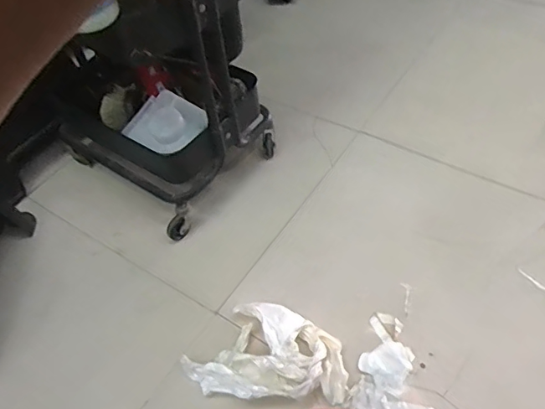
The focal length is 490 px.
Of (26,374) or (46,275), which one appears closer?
(26,374)

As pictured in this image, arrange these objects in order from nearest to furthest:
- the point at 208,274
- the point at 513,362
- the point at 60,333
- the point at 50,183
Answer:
the point at 513,362 → the point at 60,333 → the point at 208,274 → the point at 50,183

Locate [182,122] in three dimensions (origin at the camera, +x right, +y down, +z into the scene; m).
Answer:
(-0.194, -0.175, 1.057)

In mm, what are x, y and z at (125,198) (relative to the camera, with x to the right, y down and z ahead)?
(-349, -15, 1179)

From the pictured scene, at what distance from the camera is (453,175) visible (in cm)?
118.1

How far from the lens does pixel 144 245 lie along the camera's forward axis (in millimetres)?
1147

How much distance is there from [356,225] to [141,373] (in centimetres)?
54.8

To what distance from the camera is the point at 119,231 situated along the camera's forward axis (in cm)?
117.0

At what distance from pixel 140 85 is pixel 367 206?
2.043 feet

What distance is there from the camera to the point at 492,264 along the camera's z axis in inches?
40.62

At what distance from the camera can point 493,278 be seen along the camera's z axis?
3.318 feet

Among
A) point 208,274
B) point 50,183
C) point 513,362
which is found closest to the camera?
point 513,362

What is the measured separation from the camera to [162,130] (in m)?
1.05

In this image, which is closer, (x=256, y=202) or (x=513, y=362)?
(x=513, y=362)

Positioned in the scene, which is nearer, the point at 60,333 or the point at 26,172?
the point at 60,333

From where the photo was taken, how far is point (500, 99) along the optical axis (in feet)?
4.42

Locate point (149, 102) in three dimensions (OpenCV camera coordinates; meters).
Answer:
(-0.271, -0.224, 1.085)

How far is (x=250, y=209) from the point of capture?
1177mm

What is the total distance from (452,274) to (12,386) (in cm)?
88.8

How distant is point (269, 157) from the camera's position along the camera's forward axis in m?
1.24

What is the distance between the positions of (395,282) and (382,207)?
0.678 ft

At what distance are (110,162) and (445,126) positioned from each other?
908mm

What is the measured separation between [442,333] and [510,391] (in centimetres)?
14.3
